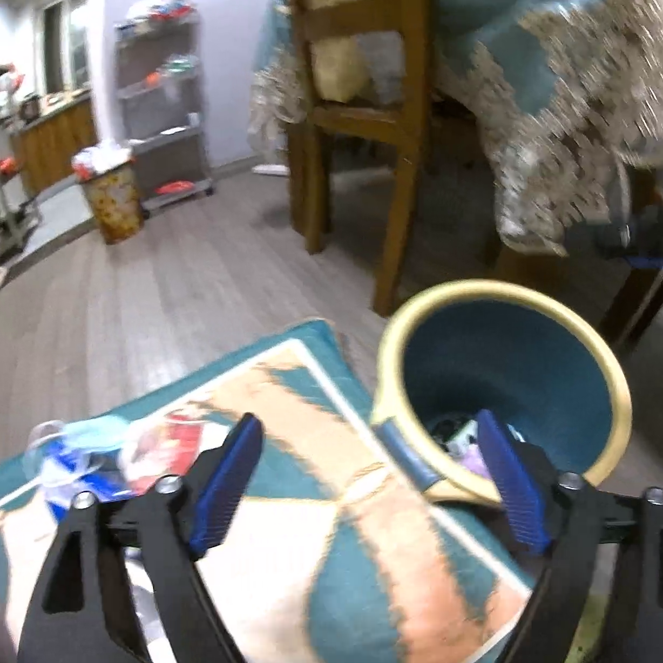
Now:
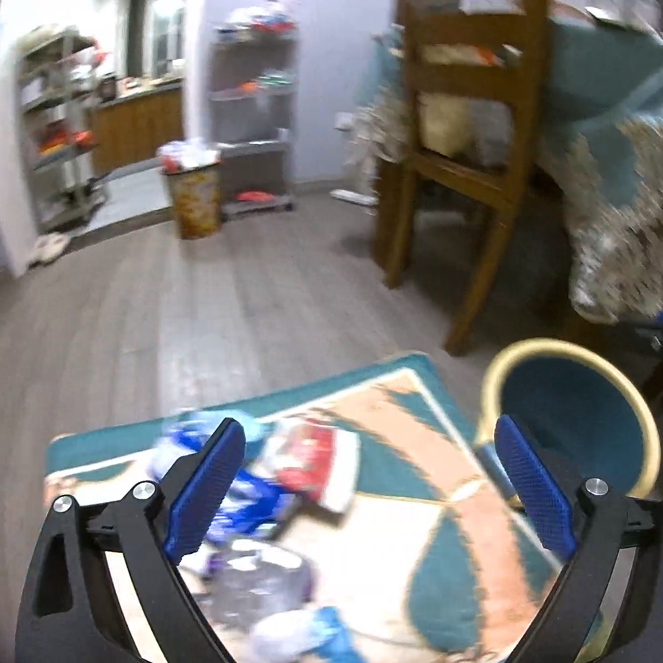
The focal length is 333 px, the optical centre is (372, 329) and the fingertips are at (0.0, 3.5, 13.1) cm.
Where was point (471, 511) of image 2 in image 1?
[374, 510]
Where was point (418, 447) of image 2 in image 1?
[304, 434]
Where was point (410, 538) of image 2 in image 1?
[301, 548]
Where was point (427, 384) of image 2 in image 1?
[316, 355]
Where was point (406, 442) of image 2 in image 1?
[289, 429]
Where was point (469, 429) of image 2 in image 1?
[366, 404]
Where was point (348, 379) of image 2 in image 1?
[229, 362]
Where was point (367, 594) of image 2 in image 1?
[260, 618]
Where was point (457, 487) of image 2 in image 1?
[354, 481]
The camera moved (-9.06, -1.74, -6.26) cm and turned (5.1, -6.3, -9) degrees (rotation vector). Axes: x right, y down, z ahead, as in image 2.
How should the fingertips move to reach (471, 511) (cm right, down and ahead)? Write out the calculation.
Same point in image 1: (374, 510)
Lens distortion: too large to triangulate
Depth by eye ≈ 27.3 cm
Right of the camera ≈ 9.4 cm
Down from the camera ≈ 17.4 cm
From the fingertips = (right, down, depth) - fingertips = (9.4, 17.4, 27.3) - (0.0, 3.5, 13.1) = (9.4, 13.9, 14.2) cm
Would the fingertips close on that exact spot? no
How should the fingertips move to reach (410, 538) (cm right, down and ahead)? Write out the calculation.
Same point in image 1: (301, 548)
Lens distortion: too large to triangulate
Depth by eye ≈ 25.5 cm
Right of the camera ≈ 3.4 cm
Down from the camera ≈ 18.8 cm
From the fingertips = (right, down, depth) - fingertips = (3.4, 18.8, 25.5) - (0.0, 3.5, 13.1) = (3.4, 15.3, 12.4) cm
Would the fingertips close on that exact spot? no
